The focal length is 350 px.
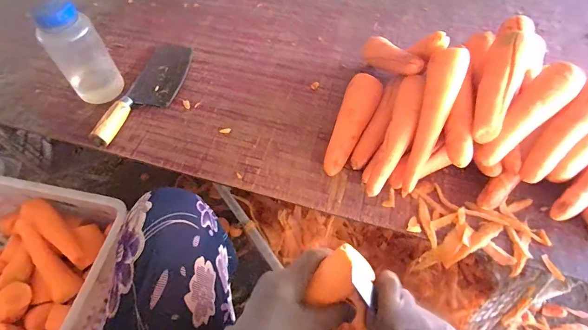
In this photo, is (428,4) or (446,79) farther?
(428,4)

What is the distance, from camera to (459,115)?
0.48 metres

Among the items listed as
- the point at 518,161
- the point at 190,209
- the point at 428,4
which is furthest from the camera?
the point at 428,4

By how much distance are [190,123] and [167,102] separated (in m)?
0.07

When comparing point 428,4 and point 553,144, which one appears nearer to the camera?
point 553,144

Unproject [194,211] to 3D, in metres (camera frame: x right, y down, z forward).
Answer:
(-0.124, 0.058, 0.433)

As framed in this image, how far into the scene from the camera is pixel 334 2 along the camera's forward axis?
0.79 meters

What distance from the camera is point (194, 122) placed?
607 mm

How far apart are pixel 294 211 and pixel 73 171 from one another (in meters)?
0.66

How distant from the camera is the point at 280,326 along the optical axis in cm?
32.6

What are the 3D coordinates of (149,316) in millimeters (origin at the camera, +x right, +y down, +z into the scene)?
(-156, 164, 374)

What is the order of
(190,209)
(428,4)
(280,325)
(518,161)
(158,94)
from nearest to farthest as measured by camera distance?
1. (280,325)
2. (190,209)
3. (518,161)
4. (158,94)
5. (428,4)

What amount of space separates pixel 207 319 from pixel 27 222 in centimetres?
47.1

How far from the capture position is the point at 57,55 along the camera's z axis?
0.55m

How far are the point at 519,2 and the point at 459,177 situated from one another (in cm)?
48.2

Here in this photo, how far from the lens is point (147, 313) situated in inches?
14.72

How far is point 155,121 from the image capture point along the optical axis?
610mm

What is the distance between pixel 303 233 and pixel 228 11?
0.52 meters

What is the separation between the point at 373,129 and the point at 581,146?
282mm

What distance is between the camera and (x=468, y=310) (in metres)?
0.64

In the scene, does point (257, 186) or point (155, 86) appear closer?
point (257, 186)

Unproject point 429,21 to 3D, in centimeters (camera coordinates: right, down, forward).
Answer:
(28.2, -29.9, 72.1)

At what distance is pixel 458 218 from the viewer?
0.49m
